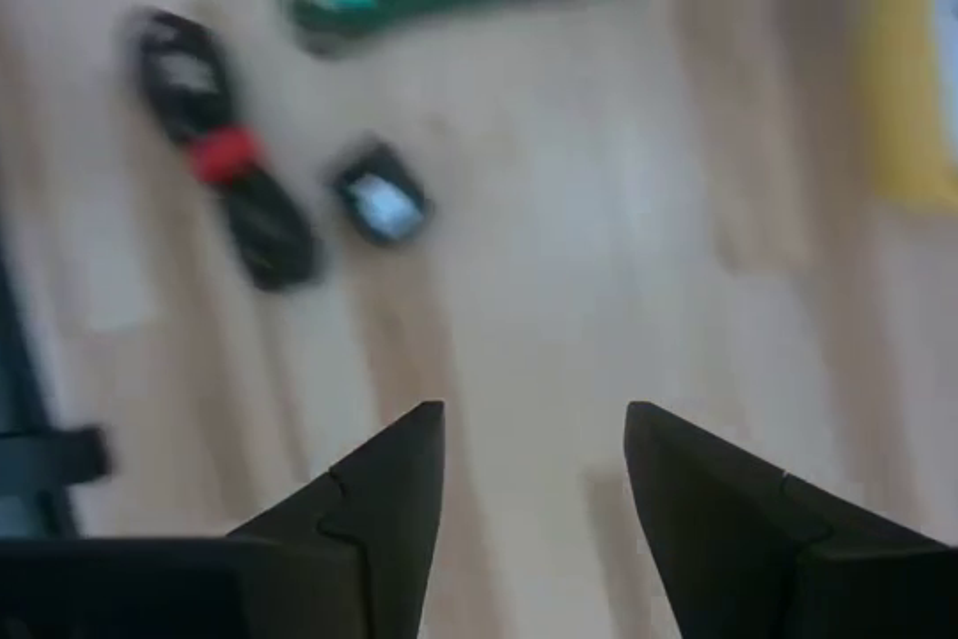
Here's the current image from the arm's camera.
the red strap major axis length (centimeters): 2.7
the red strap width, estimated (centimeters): 1.9
